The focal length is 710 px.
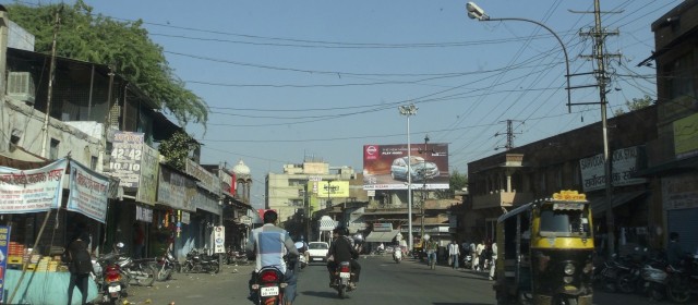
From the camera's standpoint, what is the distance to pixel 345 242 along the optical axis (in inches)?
712

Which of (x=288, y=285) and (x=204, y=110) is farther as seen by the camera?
(x=204, y=110)

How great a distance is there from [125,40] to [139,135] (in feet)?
54.8

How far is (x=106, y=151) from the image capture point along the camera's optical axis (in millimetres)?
24062

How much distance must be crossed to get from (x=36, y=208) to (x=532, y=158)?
36131mm

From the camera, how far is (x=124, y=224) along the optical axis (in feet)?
92.7

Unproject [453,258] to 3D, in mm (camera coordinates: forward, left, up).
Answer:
(45125, -6580, -6717)

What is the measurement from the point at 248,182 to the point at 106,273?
58547 mm

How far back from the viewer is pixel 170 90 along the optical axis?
1563 inches

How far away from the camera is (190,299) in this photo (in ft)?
60.0

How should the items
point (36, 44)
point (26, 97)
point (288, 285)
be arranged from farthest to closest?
point (36, 44), point (26, 97), point (288, 285)

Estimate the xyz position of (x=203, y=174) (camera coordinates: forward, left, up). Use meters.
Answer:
(40.16, 8.18, -1.26)

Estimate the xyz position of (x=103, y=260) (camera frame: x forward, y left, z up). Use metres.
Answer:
(16.66, 5.73, -2.53)

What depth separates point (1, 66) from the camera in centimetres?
1675

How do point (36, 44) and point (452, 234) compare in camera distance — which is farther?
point (452, 234)

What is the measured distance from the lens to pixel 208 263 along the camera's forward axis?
108 ft

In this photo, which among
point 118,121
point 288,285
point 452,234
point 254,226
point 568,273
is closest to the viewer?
point 288,285

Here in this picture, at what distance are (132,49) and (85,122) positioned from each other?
1541cm

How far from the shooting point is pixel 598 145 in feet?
112

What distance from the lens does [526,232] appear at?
574 inches

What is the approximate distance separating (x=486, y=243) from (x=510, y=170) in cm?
565

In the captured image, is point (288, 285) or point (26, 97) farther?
point (26, 97)

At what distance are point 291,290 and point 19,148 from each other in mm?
8404
